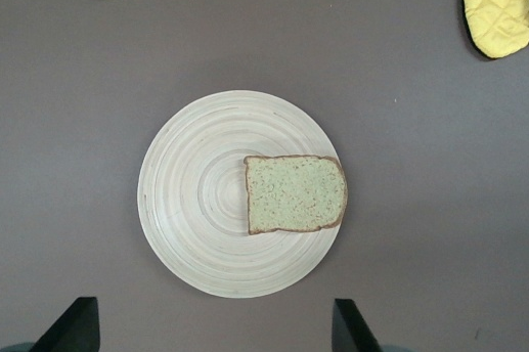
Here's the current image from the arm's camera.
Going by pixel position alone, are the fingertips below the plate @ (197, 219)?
Yes.
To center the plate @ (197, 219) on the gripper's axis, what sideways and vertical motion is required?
It's 5.5 centimeters left and 4.8 centimeters down in the gripper's frame.
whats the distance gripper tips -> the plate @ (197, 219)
I estimate 44.4 centimeters.
